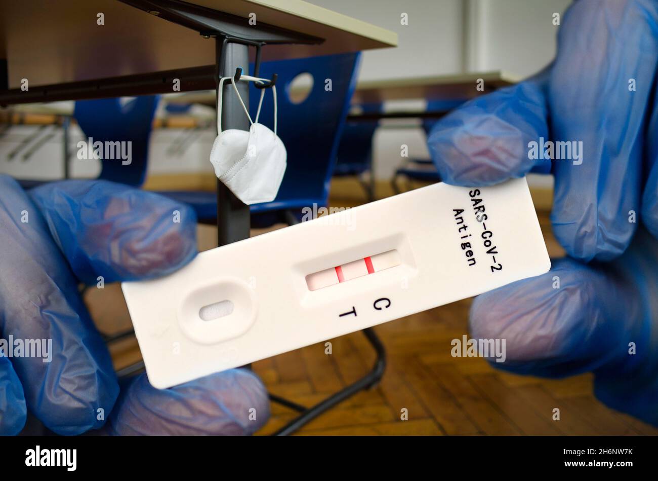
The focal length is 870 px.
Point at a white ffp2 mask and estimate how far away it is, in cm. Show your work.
Location: (249, 154)
Endpoints: (243, 75), (257, 203)
Span in the image = √((257 − 243)² + (203 − 75)²) = 129 px
Real span ≈ 17.2 cm
Depth = focal length × real span ÷ span in the image = 870 × 17.2 ÷ 129 = 116.0 cm
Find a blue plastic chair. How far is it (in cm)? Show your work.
Location: (296, 136)
Endpoints: (253, 224), (342, 54)
Span in the image = √((342 − 253)² + (224 − 54)²) = 192 px
Real span ≈ 39.2 cm
Depth = focal length × real span ÷ span in the image = 870 × 39.2 ÷ 192 = 177.6 cm
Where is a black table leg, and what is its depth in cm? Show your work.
Location: (239, 120)
Endpoints: (229, 243), (231, 43)
Span in the image = √((231 − 229)² + (243 − 43)²) = 200 px
Real span ≈ 28.1 cm
Depth = focal length × real span ÷ span in the image = 870 × 28.1 ÷ 200 = 122.2 cm
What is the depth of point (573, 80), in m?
1.10
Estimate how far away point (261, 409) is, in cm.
105.1
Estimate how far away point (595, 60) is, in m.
1.08
